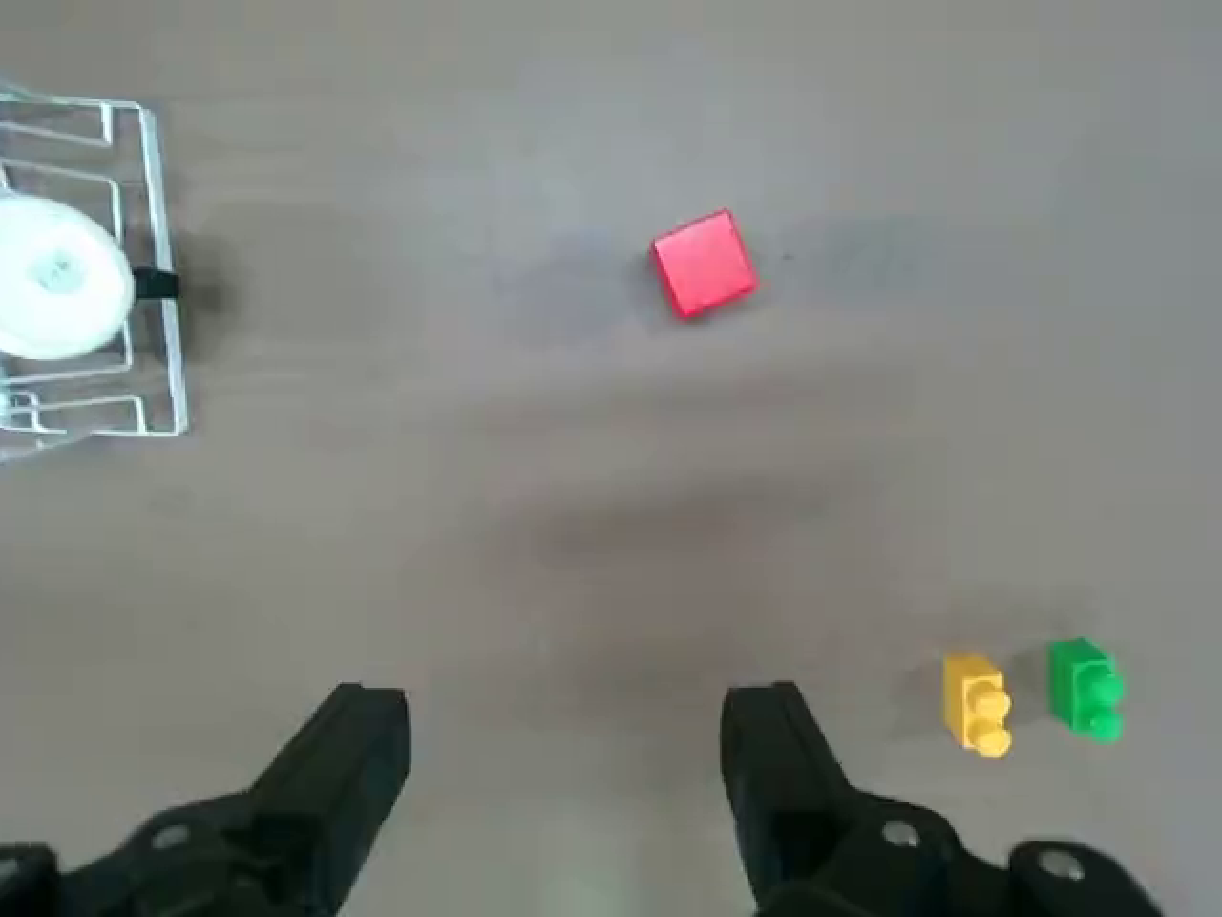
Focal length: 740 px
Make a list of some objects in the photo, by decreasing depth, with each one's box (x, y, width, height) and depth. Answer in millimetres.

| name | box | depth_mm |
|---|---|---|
| green toy brick | [1048, 638, 77, 105] | 565 |
| yellow toy brick | [943, 655, 69, 103] | 563 |
| white wire rack | [0, 78, 189, 384] | 508 |
| red cube | [653, 210, 105, 109] | 420 |
| white round lid | [0, 195, 136, 164] | 404 |

